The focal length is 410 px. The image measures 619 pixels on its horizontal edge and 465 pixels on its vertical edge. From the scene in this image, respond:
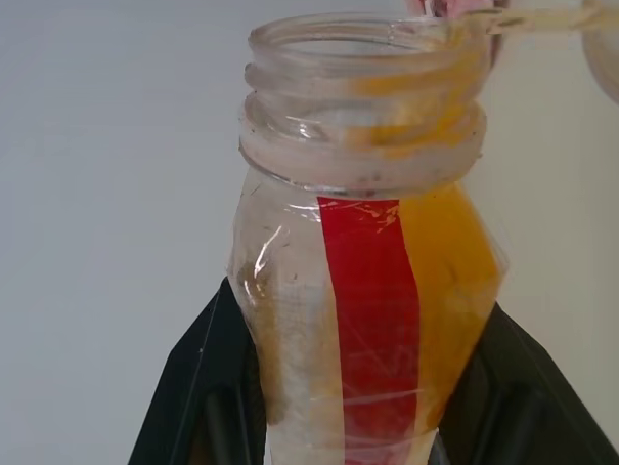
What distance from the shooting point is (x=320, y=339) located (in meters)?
0.06

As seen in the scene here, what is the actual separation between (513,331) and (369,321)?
26 millimetres

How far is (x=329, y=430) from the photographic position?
71mm

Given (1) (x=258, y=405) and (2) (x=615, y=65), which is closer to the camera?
(1) (x=258, y=405)

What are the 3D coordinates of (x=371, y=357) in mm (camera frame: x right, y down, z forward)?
(10, 20, 63)

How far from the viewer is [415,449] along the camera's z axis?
0.07 metres

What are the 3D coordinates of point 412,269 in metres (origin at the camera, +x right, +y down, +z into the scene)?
(0.016, 0.006, 0.062)

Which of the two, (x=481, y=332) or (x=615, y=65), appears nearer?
(x=481, y=332)

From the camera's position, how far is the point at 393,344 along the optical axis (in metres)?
0.06

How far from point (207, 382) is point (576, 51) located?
1.235 ft

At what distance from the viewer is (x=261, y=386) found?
0.07m

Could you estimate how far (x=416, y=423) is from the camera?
0.07m

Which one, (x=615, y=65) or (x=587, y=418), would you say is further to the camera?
(x=615, y=65)

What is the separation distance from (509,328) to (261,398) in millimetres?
44

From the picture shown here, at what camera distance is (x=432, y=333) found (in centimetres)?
6.2

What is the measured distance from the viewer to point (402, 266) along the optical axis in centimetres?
6.3

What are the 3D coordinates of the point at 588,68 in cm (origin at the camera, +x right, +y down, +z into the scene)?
(21.0, -12.4, 30.0)

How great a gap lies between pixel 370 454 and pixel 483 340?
0.03 meters

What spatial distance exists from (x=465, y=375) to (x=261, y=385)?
0.113 ft

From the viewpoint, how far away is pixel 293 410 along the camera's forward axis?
70mm
